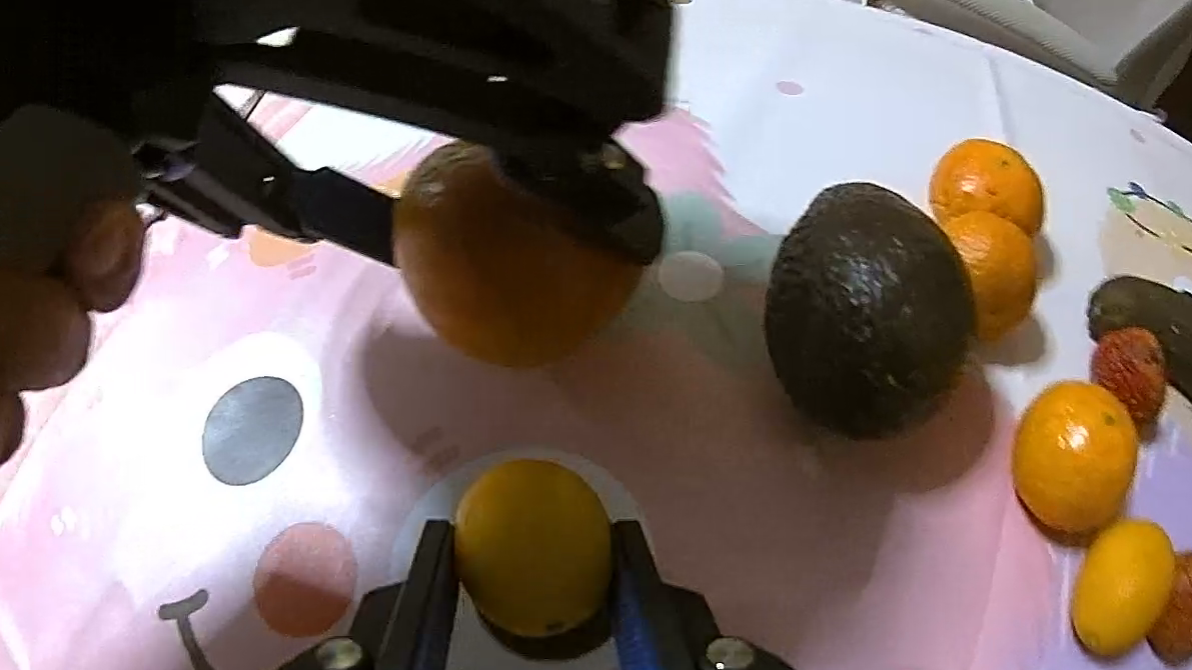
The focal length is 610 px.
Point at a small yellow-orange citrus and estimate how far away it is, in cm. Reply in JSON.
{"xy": [534, 551], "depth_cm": 10.5}
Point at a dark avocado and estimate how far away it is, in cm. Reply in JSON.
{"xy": [870, 311], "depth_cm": 11.5}
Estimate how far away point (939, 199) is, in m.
0.17
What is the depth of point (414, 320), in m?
0.20
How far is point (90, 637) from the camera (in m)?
0.15
